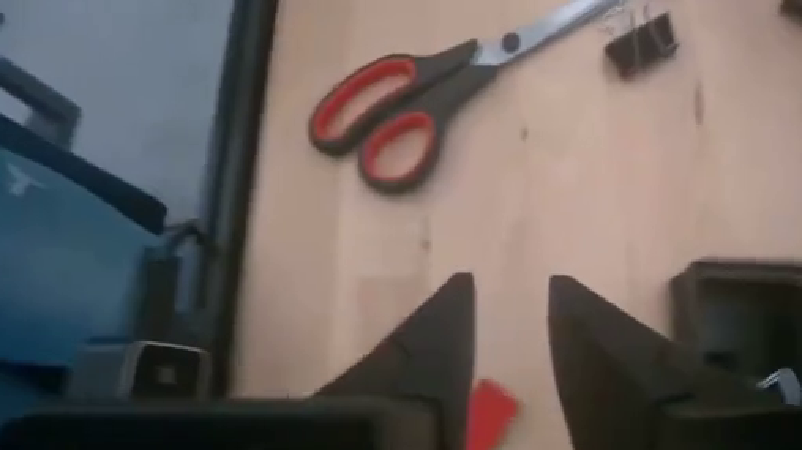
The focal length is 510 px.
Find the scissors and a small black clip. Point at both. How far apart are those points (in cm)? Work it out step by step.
Scissors: pixel (445, 76), depth ≈ 25.9 cm
Small black clip: pixel (646, 46), depth ≈ 25.9 cm
Gap in the image plane ≈ 10.3 cm
Depth gap = 25.9 - 25.9 = 0.0 cm
Straight-line distance = √(gap in the image plane² + depth gap²) = √(10.3² + 0.0²) = 10.3 cm
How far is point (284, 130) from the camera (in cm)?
27.3
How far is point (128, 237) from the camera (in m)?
0.212
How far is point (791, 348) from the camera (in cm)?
20.3
